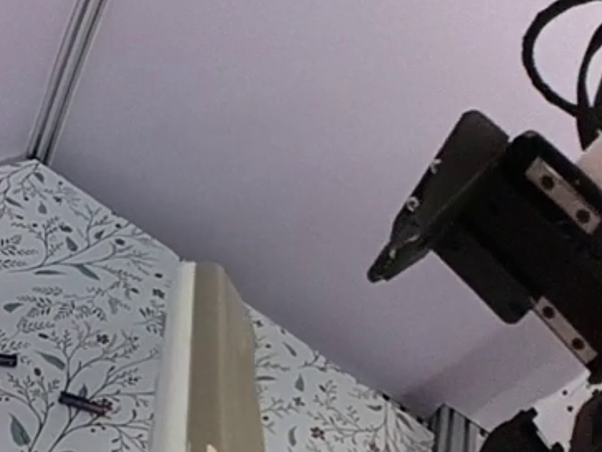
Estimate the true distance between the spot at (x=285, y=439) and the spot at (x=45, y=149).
23.4 inches.
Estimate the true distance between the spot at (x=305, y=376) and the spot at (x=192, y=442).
23.3 inches.
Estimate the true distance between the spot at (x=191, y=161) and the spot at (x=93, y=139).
6.7 inches.
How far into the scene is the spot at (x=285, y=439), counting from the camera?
21.5 inches.
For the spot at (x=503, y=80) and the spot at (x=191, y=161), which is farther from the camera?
The spot at (x=191, y=161).
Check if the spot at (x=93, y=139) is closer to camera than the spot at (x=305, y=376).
No.
